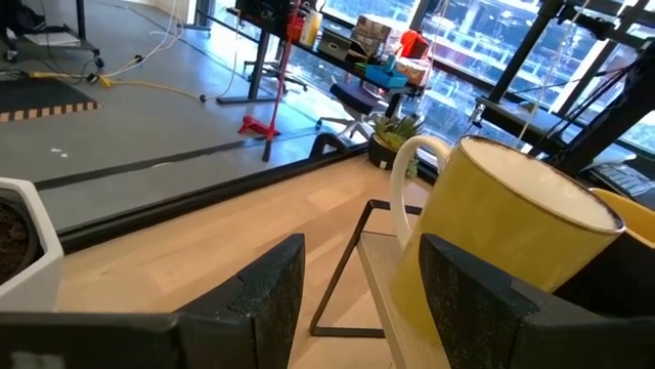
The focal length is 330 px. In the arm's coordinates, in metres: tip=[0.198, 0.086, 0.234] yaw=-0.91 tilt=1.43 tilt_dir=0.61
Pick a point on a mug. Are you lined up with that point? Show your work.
Mug: pixel (508, 209)
Spot straight below the gripper: below the image
Error right in the image ≈ 0.071 m
Error up in the image ≈ 0.042 m
Image right, in the arm's axes = (cos(yaw), sin(yaw)) = (cos(-0.91), sin(-0.91)) = (0.614, -0.790)
Image up, in the arm's axes = (-sin(yaw), cos(yaw)) = (0.790, 0.614)
Move = error right * image right + error up * image up = 0.071 * (0.614, -0.790) + 0.042 * (0.790, 0.614) = (0.077, -0.030) m
Target = tip + move = (0.198, 0.086) + (0.077, -0.030) = (0.275, 0.056) m
Distance to move = sqrt(0.077^2 + (-0.030)^2) = 0.083 m
Lined up (within 0.02 m)? 0.083 >= 0.02, so no
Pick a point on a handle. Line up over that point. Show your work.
Handle: pixel (401, 219)
Spot straight below the gripper: below the image
Error right in the image ≈ 0.058 m
Error up in the image ≈ 0.108 m
Image right, in the arm's axes = (cos(yaw), sin(yaw)) = (cos(-0.91), sin(-0.91)) = (0.614, -0.790)
Image up, in the arm's axes = (-sin(yaw), cos(yaw)) = (0.790, 0.614)
Move = error right * image right + error up * image up = 0.058 * (0.614, -0.790) + 0.108 * (0.790, 0.614) = (0.121, 0.020) m
Target = tip + move = (0.198, 0.086) + (0.121, 0.020) = (0.319, 0.106) m
Distance to move = sqrt(0.121^2 + 0.020^2) = 0.123 m
Lined up before the move (within 0.02 m)? 0.123 >= 0.02, so no
